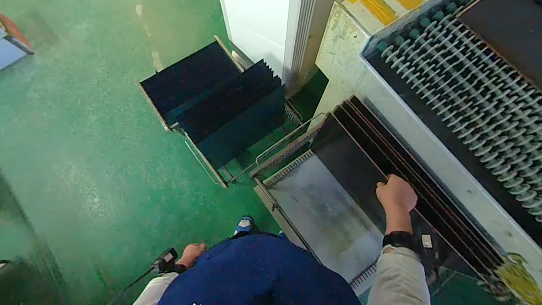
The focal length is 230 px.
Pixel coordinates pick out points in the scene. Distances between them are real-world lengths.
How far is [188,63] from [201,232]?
1.095 m

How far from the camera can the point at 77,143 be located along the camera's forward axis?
159.9 centimetres

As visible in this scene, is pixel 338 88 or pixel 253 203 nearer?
pixel 338 88

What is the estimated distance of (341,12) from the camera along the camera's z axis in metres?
0.622

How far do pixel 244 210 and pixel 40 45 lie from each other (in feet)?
6.833

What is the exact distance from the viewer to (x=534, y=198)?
533 mm

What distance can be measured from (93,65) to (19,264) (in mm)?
1413

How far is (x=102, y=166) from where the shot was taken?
5.140ft

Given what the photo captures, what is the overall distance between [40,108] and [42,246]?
3.253 ft

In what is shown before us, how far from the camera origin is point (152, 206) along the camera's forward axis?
1.507 m

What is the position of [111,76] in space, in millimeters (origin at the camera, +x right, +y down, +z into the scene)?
(-1229, -588, 1799)

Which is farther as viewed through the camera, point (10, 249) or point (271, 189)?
point (10, 249)

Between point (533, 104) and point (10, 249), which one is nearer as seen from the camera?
point (533, 104)

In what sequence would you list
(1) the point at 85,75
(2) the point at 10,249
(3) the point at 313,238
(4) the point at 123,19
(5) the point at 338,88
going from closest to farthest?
(5) the point at 338,88
(3) the point at 313,238
(2) the point at 10,249
(1) the point at 85,75
(4) the point at 123,19

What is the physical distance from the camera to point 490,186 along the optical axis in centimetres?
61.7

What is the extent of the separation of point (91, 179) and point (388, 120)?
5.815 feet

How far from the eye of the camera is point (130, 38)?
6.210ft

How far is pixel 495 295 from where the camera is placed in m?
0.703

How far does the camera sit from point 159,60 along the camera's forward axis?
182.0 centimetres

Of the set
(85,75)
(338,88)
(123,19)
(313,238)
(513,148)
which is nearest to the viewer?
(513,148)

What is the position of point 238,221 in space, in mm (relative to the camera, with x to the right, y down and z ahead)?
(-215, 450, 1523)

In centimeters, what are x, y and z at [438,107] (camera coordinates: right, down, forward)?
(45.6, -12.2, 63.5)

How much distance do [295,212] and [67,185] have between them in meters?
1.506
